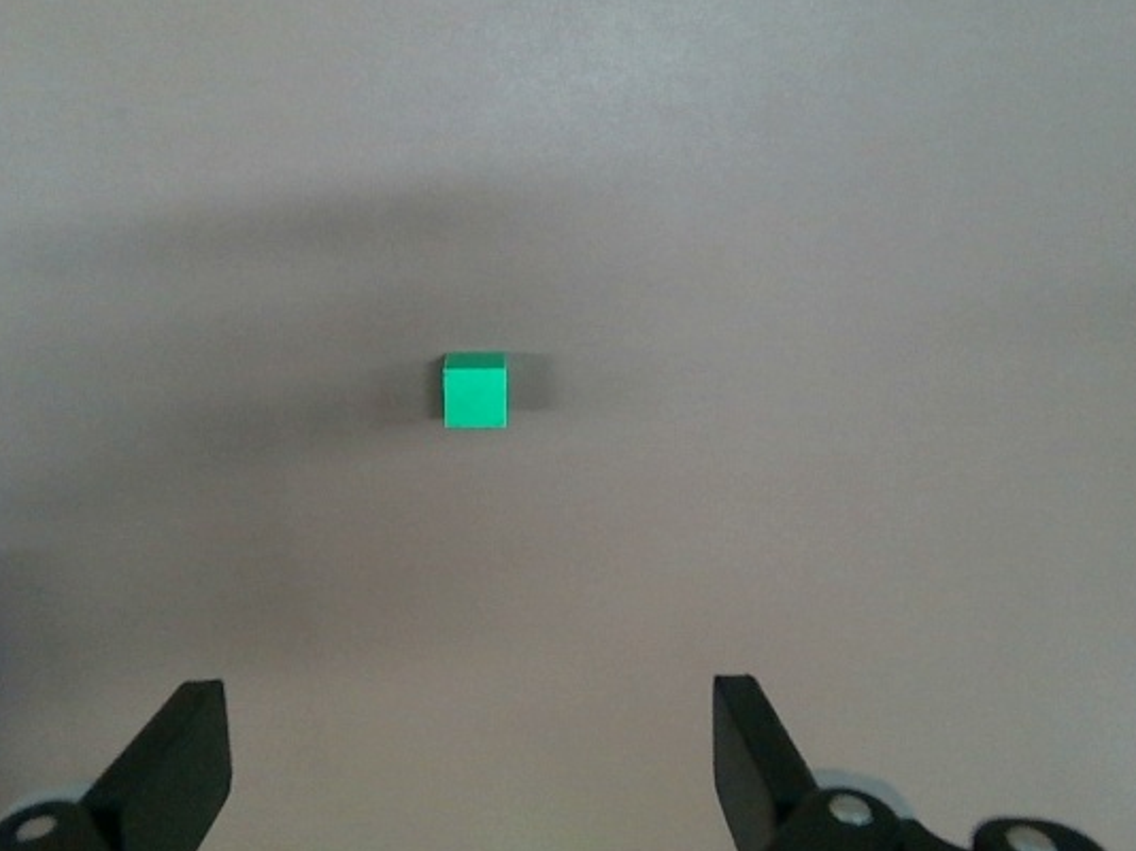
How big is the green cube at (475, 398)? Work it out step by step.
True span ≈ 4.2 cm
Edge pixels: (475, 354), (475, 426)
Span in pixels = 426 − 354 = 72 px
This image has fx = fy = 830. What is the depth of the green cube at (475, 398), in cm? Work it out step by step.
Depth = focal length × true span ÷ span in pixels = 830 × 4.2 ÷ 72 = 48.4 cm
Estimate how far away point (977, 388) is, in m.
0.506
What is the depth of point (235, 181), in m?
0.454
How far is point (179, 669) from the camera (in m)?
0.549
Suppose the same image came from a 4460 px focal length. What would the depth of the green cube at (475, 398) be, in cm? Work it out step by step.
Depth = focal length × true span ÷ span in pixels = 4460 × 4.2 ÷ 72 = 260.2 cm
